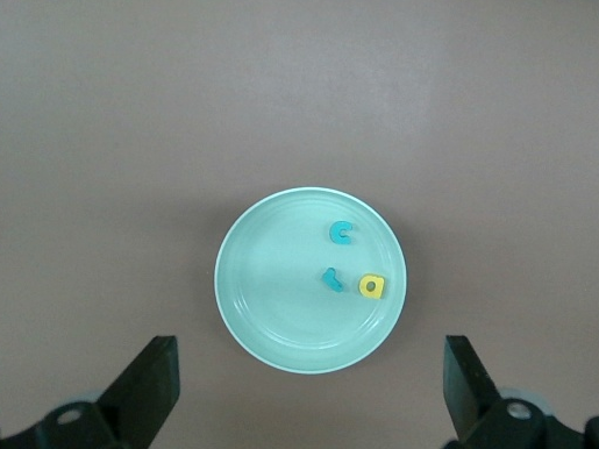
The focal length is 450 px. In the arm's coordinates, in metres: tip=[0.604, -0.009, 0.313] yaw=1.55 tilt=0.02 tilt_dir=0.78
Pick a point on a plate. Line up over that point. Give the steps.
Plate: at (309, 277)
Where the gripper would land: (326, 203)
Error right in the image ≈ -0.019 m
Error up in the image ≈ -0.080 m
Image right, in the arm's axes = (cos(yaw), sin(yaw)) = (cos(1.55), sin(1.55)) = (0.021, 1.000)
Image up, in the arm's axes = (-sin(yaw), cos(yaw)) = (-1.000, 0.021)
Move = error right · image right + error up · image up = -0.019 · (0.021, 1.000) + (-0.080) · (-1.000, 0.021) = (0.080, -0.021) m
New position = tip + move = (0.604, -0.009) + (0.080, -0.021) = (0.684, -0.030) m
Length of the move = √(0.080² + (-0.021)²) = 0.083 m
Lined up before moving (within 0.02 m)? 0.083 ≥ 0.02, so no
